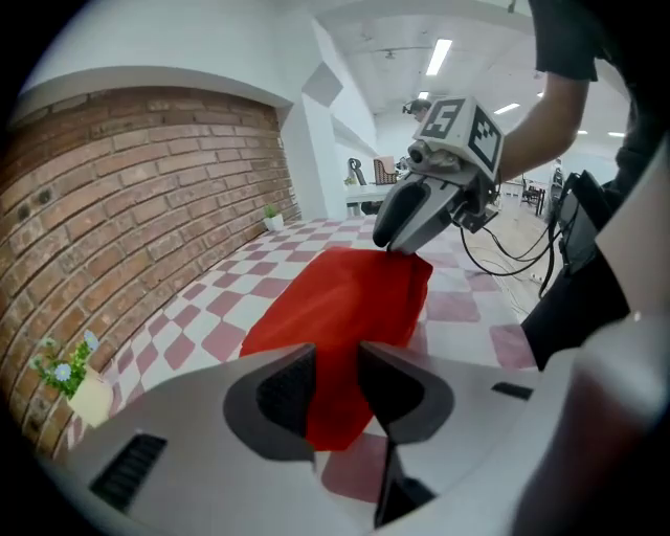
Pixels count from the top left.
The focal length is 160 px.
Q1. What distance is there between the point at (349, 154) and the point at (437, 151), in metres?
A1. 2.479 metres

Q2. Distance to the point at (430, 312) exceeds distance to the point at (437, 151) by how much, in metres?
A2. 0.073 metres

Q3. What is the distance between the camera and the point at (333, 175), in metres?
A3. 1.029 metres

